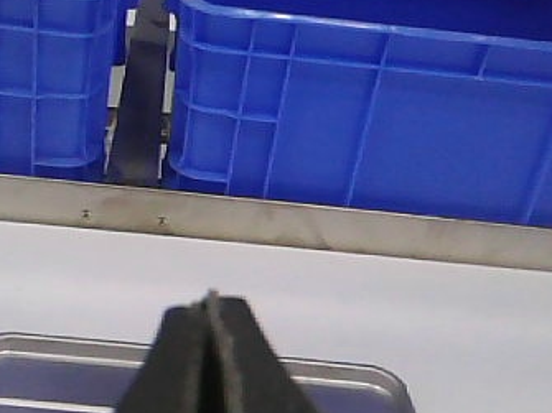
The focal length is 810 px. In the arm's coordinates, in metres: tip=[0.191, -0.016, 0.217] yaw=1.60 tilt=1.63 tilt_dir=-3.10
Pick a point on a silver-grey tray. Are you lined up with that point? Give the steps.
Silver-grey tray: at (35, 394)
Spot straight below the gripper: below the picture
Gap right in the picture ≈ -0.065 m
Gap up in the picture ≈ 0.261 m
Picture right, in the arm's axes = (cos(yaw), sin(yaw)) = (cos(1.60), sin(1.60)) = (-0.029, 1.000)
Picture up, in the arm's axes = (-sin(yaw), cos(yaw)) = (-1.000, -0.029)
Move = gap right · picture right + gap up · picture up = -0.065 · (-0.029, 1.000) + 0.261 · (-1.000, -0.029) = (-0.259, -0.073) m
New position = tip + move = (0.191, -0.016) + (-0.259, -0.073) = (-0.068, -0.089) m
Distance to move = √((-0.259)² + (-0.073)²) = 0.269 m
Lined up (within 0.02 m)? 0.269 ≥ 0.02, so no
